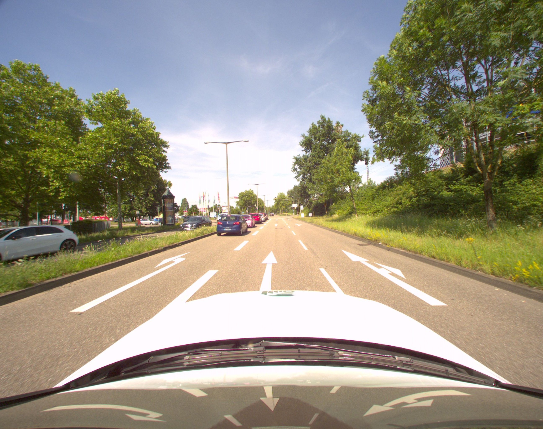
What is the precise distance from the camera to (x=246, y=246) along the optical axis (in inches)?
373

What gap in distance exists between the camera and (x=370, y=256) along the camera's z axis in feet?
22.8

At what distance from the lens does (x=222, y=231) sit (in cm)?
1355

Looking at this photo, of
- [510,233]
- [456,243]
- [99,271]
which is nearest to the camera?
[99,271]

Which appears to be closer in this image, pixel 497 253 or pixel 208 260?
pixel 497 253

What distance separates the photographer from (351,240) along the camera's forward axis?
426 inches

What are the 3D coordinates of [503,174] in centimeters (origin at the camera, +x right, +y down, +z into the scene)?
(1517, -253, 1348)

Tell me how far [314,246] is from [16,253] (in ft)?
39.5

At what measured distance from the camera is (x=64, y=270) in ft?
15.8

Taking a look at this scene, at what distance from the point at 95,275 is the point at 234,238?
24.5ft

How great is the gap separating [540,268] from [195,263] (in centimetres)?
779

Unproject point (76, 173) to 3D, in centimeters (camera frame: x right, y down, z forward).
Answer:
(-1495, -296, 1526)

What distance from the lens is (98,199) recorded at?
2399cm

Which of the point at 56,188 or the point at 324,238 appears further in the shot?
the point at 56,188

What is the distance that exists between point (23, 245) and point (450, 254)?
1504cm

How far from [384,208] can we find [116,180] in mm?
28908

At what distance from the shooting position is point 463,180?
49.4ft

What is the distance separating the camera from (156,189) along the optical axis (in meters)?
74.2

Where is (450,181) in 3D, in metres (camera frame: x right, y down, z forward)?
(14.28, -2.53, 16.52)

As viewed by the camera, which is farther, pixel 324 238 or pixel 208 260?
pixel 324 238

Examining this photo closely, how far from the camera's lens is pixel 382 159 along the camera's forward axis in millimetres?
9376

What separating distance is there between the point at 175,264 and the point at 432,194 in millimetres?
17385

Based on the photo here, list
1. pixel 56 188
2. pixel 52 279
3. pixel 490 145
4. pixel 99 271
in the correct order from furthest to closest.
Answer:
pixel 56 188
pixel 490 145
pixel 99 271
pixel 52 279
